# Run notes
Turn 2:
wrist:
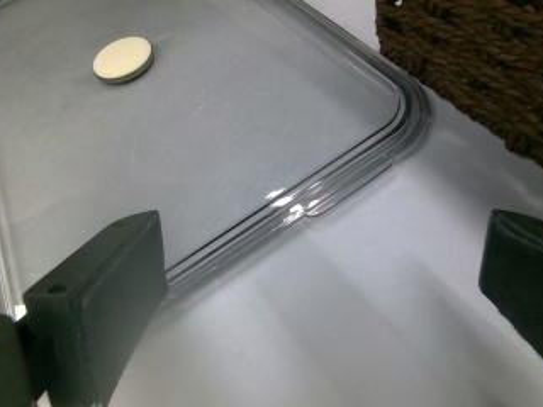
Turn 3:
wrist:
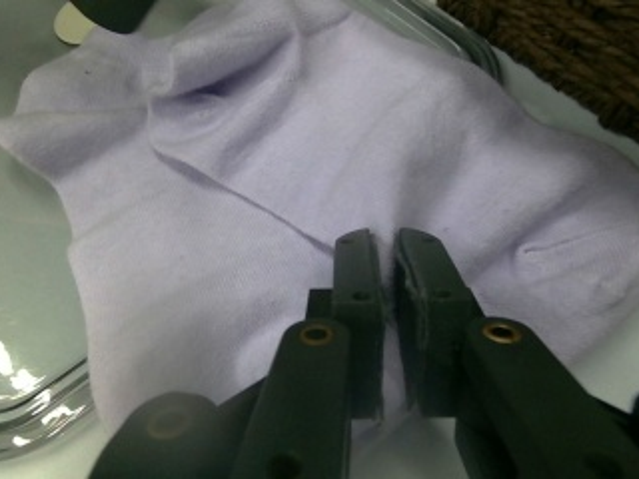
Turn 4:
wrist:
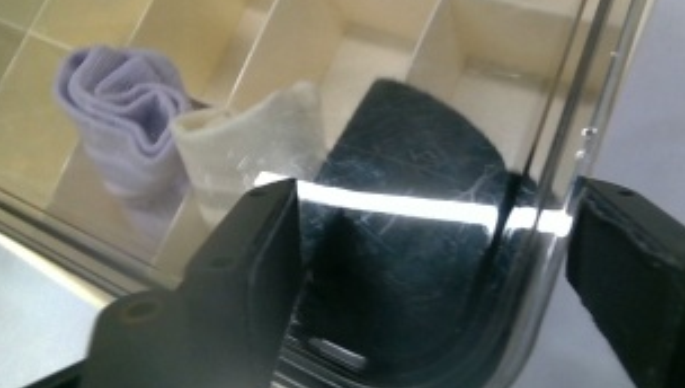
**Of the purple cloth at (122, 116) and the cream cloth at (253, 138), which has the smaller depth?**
the cream cloth

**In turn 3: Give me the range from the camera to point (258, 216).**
about 112 mm

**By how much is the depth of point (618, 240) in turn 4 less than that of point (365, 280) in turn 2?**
50 mm

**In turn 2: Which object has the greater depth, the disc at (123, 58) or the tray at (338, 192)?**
the disc

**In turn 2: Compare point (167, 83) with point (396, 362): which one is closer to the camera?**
point (396, 362)

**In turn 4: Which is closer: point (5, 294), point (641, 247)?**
point (641, 247)

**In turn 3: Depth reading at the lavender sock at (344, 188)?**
about 105 mm

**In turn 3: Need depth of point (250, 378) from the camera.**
about 92 mm

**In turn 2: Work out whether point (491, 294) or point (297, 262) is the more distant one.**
point (297, 262)

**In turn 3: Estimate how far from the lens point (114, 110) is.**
about 146 mm

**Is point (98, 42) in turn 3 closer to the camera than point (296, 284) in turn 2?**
no

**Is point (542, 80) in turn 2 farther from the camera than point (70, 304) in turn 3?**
no

